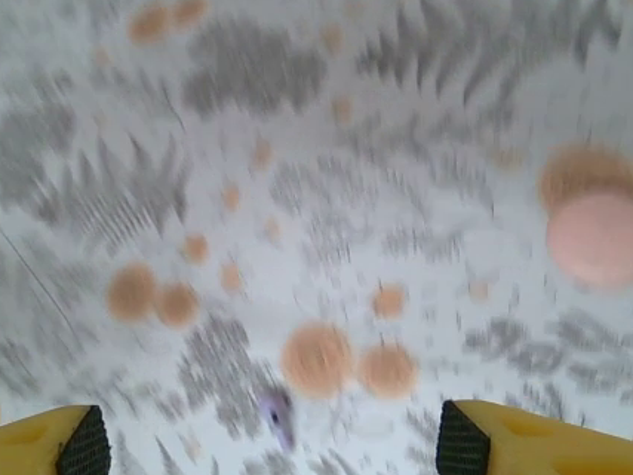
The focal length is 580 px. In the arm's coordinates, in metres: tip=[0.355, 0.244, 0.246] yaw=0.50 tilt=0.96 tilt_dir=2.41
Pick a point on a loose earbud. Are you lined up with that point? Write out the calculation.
Loose earbud: pixel (276, 417)
Where the gripper would land, going straight down: (476, 461)
Offset right in the image ≈ -0.102 m
Offset up in the image ≈ 0.025 m
Image right, in the arm's axes = (cos(yaw), sin(yaw)) = (cos(0.50), sin(0.50)) = (0.878, 0.479)
Image up, in the arm's axes = (-sin(yaw), cos(yaw)) = (-0.479, 0.878)
Move = offset right × image right + offset up × image up = -0.102 × (0.878, 0.479) + 0.025 × (-0.479, 0.878) = (-0.102, -0.027) m
New position = tip + move = (0.355, 0.244) + (-0.102, -0.027) = (0.253, 0.217) m
Length of the move = √((-0.102)² + (-0.027)²) = 0.106 m
Lined up (within 0.02 m)? 0.106 ≥ 0.02, so no
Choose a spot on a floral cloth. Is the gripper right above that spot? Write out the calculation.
Floral cloth: pixel (455, 76)
Where the gripper would land, going straight down: (476, 461)
Offset right in the image ≈ 0.024 m, after correcting for the viewing angle (in raw pixels, the point is left of the landing spot)
Offset up in the image ≈ 0.218 m
Image right, in the arm's axes = (cos(yaw), sin(yaw)) = (cos(0.50), sin(0.50)) = (0.878, 0.479)
Image up, in the arm's axes = (-sin(yaw), cos(yaw)) = (-0.479, 0.878)
Move = offset right × image right + offset up × image up = 0.024 × (0.878, 0.479) + 0.218 × (-0.479, 0.878) = (-0.083, 0.203) m
New position = tip + move = (0.355, 0.244) + (-0.083, 0.203) = (0.272, 0.447) m
Length of the move = √((-0.083)² + 0.203²) = 0.219 m
Lined up (within 0.02 m)? 0.219 ≥ 0.02, so no
